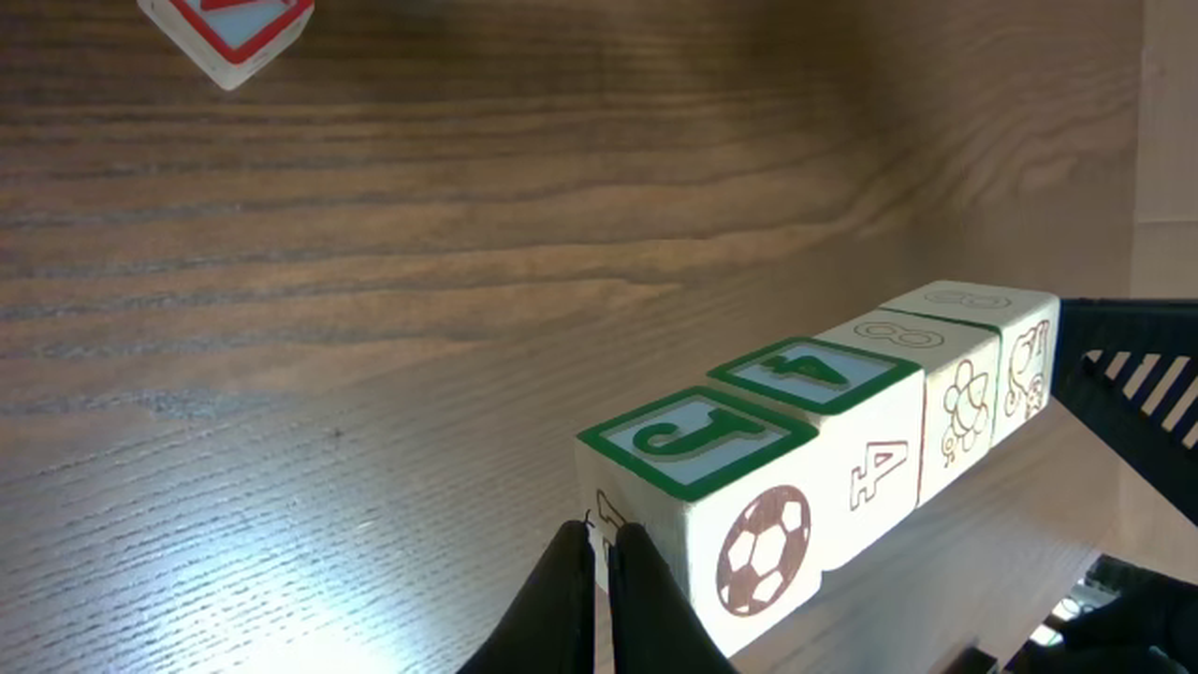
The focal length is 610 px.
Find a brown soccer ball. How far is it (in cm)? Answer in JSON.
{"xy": [762, 551], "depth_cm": 9.3}
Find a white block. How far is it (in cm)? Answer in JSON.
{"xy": [949, 347], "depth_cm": 12.6}
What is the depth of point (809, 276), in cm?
34.5
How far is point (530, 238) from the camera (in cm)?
24.3
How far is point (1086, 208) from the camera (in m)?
0.57
